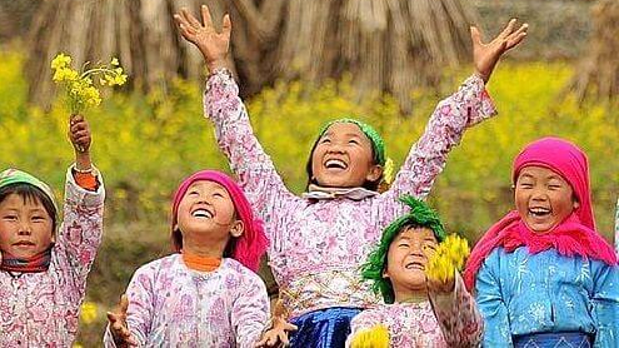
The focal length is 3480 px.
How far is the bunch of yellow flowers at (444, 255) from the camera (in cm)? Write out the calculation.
Edges: (457, 234), (433, 282)
Actual size: about 14.0 cm
Size in the image = sqrt((457 - 433)^2 + (282 - 234)^2) = 54 px
Distance = focal length * actual size / size in the image = 3480 * 14.0 / 54 = 902.2 cm
